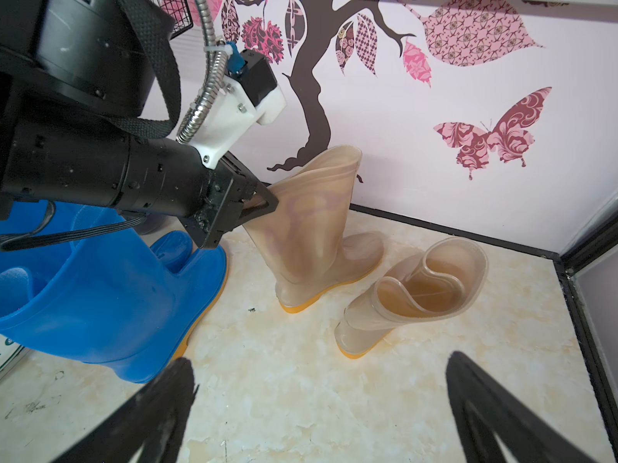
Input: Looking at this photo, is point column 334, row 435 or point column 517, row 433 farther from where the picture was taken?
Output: point column 334, row 435
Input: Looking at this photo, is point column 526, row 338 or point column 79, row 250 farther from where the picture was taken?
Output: point column 526, row 338
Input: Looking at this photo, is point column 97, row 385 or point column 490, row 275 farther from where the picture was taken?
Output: point column 490, row 275
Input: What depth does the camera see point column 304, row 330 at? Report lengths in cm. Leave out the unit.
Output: 47.1
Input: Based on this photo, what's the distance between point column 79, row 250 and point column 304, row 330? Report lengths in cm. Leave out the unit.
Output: 33.7
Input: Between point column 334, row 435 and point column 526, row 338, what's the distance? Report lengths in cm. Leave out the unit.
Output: 37.2
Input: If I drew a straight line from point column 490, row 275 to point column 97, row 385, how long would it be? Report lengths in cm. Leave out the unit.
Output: 72.9
